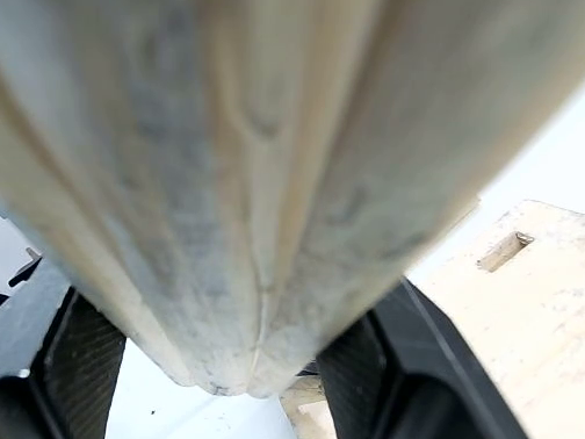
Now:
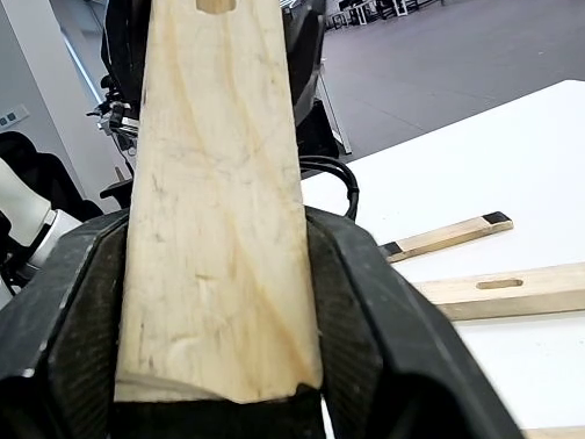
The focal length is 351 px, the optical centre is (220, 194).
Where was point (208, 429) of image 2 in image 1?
moved
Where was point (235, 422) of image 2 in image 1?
moved
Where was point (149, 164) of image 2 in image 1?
moved
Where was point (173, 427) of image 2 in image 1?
moved
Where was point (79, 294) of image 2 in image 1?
on the gripper
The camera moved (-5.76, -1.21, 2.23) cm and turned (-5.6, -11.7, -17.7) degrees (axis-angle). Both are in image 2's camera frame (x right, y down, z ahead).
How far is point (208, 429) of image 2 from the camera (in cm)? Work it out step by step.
Match in image 1: it moved, so can't triangulate
Depth by eye ≈ 6.5 cm
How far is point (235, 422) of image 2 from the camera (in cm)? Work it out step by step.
Match in image 1: it moved, so can't triangulate
Depth by eye ≈ 6.5 cm
